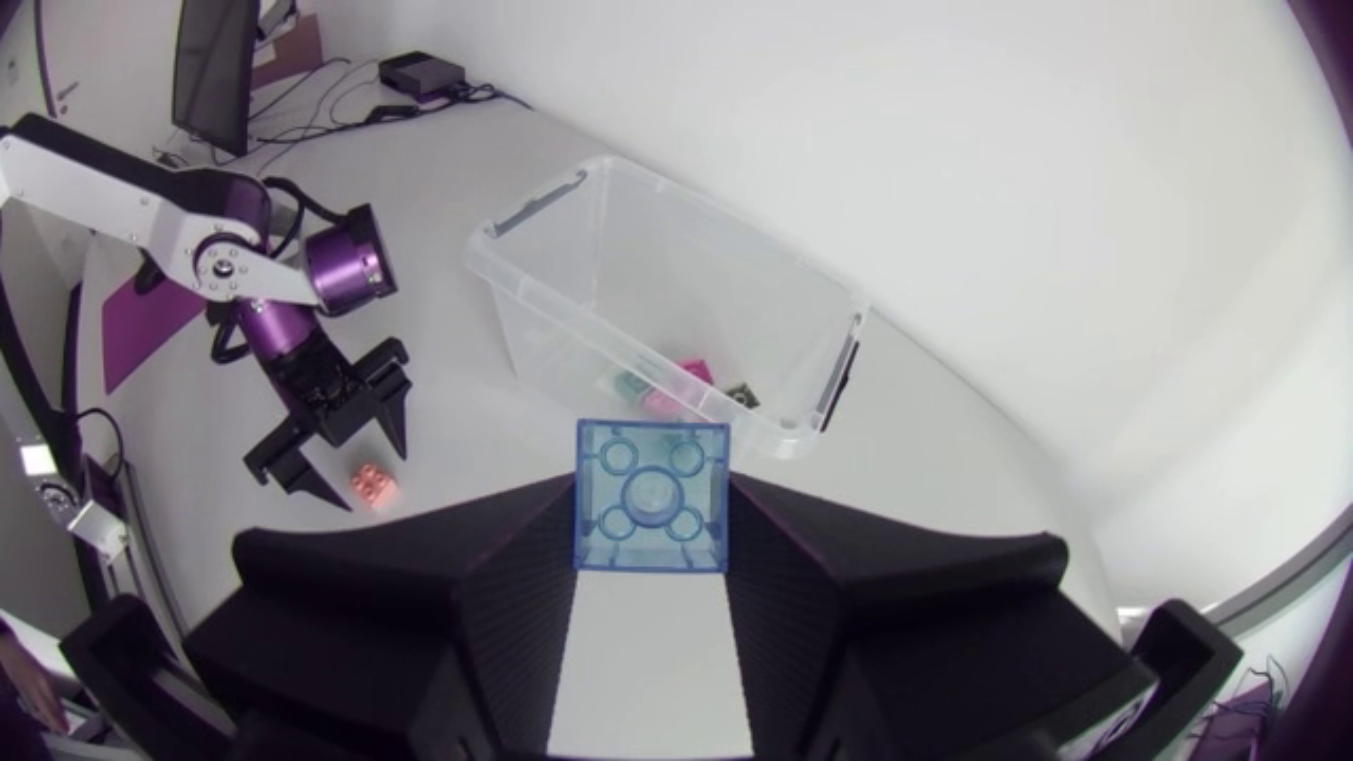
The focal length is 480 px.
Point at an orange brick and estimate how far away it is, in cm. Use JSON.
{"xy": [375, 485], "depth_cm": 35.4}
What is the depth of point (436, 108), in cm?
81.1
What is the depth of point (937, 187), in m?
0.492
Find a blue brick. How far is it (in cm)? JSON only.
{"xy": [654, 497], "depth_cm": 9.9}
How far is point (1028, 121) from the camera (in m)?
0.367
